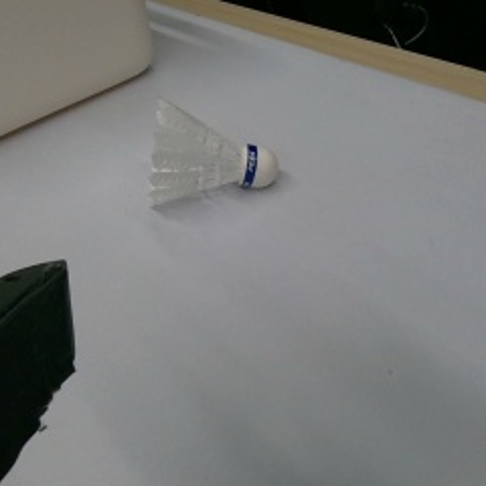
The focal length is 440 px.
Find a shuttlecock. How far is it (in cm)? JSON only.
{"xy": [207, 165], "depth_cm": 26.0}
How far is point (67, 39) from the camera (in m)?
0.330
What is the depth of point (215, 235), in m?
0.251
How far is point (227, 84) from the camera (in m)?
0.378
